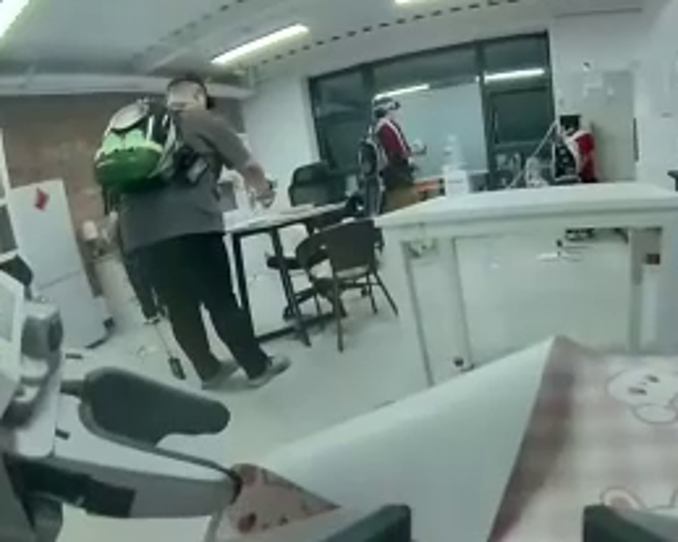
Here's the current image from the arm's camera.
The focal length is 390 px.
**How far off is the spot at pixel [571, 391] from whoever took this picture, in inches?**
Approx. 11.6 in

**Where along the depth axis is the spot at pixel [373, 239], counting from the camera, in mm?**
Approx. 2164 mm

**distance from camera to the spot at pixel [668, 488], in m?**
Approx. 0.164 m

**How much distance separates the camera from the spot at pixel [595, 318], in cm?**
Approx. 175.8 cm

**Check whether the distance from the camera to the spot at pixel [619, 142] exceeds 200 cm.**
Yes

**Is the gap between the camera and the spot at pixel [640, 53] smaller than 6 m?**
Yes

